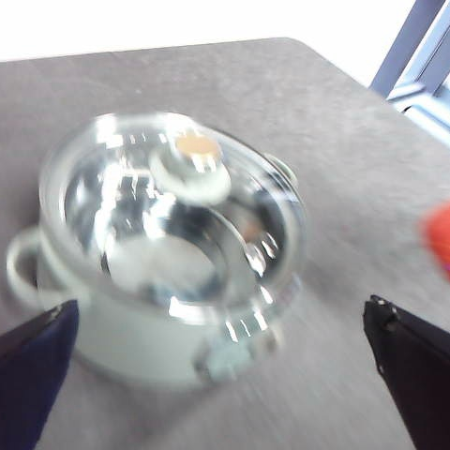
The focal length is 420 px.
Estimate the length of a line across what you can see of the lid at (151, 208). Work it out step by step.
Real span ~ 23.4 cm
Opposite edges: (41, 178), (300, 250)
Span in pixels = sqrt((300 - 41)**2 + (250 - 178)**2) = 269 px
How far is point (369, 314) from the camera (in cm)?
13.1
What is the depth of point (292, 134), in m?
0.789
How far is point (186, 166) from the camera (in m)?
0.341
